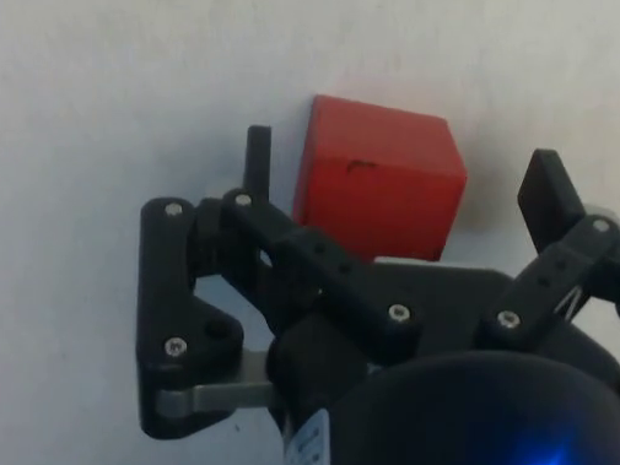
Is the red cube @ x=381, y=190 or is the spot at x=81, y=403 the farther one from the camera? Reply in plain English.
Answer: In terms of distance to the camera, between the red cube @ x=381, y=190 and the spot at x=81, y=403 the larger belongs to the spot at x=81, y=403.
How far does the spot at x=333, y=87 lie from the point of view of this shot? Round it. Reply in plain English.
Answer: Looking through the camera, the spot at x=333, y=87 is about 27 centimetres away.
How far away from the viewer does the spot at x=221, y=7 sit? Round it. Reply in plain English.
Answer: Looking through the camera, the spot at x=221, y=7 is about 26 centimetres away.
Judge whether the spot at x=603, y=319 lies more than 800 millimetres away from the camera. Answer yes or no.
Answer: No.
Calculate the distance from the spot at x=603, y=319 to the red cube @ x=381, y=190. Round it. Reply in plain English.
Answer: Going straight from the spot at x=603, y=319 to the red cube @ x=381, y=190 covers 15 centimetres.
